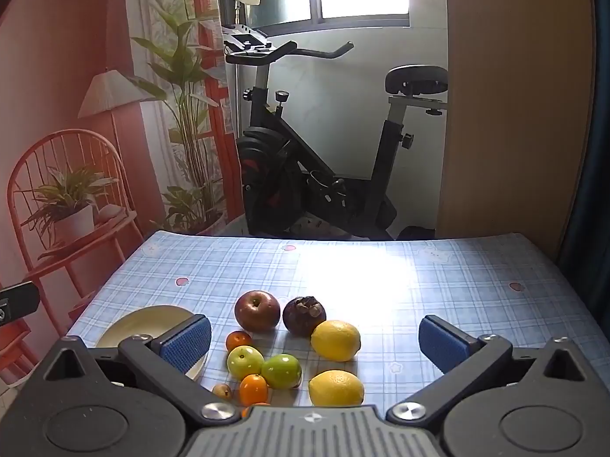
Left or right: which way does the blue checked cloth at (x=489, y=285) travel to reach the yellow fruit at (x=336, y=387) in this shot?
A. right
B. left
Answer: B
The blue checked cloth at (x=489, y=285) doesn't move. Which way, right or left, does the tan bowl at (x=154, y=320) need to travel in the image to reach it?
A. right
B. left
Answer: A
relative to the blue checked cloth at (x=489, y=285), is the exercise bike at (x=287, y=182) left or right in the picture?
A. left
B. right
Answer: A
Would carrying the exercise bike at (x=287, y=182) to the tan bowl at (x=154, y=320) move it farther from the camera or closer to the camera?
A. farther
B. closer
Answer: B
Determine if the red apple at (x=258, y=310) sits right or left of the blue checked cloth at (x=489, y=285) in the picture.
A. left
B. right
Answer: A
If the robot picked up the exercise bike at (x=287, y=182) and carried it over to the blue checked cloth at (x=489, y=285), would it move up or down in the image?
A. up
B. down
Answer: B
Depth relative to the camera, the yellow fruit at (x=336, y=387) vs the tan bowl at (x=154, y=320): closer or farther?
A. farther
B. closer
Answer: B
